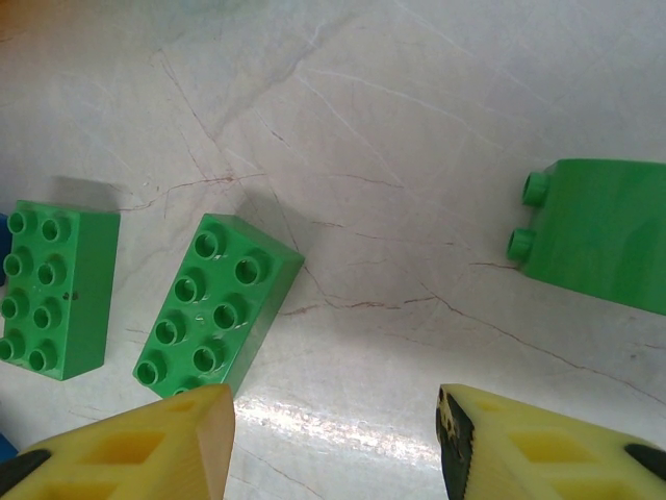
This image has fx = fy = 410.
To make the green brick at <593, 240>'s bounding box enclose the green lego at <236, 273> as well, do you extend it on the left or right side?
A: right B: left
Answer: B
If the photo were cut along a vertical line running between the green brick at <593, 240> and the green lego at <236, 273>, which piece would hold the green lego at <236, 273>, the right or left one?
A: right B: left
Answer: B
